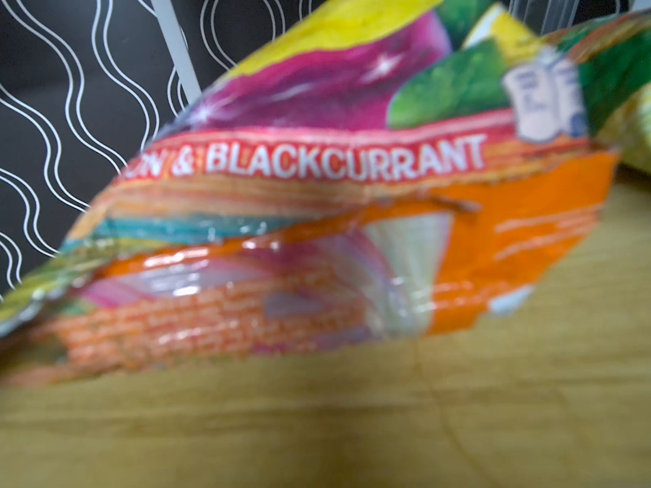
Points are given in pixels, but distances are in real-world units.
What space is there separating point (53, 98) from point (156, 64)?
3.31 inches

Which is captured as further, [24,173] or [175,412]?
[24,173]

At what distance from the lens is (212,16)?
0.204 m

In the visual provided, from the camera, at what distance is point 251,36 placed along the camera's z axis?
220mm

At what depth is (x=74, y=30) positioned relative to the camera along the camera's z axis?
0.176 meters

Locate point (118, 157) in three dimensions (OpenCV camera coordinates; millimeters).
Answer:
(-187, -73, 223)

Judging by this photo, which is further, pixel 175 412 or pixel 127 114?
pixel 127 114

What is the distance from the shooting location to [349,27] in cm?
5.2

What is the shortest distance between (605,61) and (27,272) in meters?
0.410

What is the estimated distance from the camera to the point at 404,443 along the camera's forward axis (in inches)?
1.65

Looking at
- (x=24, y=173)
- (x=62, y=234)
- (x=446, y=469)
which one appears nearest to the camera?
(x=446, y=469)

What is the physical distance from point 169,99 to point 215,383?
0.817ft

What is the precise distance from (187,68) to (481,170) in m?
0.201

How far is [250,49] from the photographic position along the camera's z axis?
22.4 cm

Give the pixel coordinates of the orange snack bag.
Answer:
(338,253)

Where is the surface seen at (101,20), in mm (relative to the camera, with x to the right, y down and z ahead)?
(-166, -156, 179)

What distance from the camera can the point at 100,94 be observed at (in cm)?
19.8

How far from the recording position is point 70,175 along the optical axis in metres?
0.215
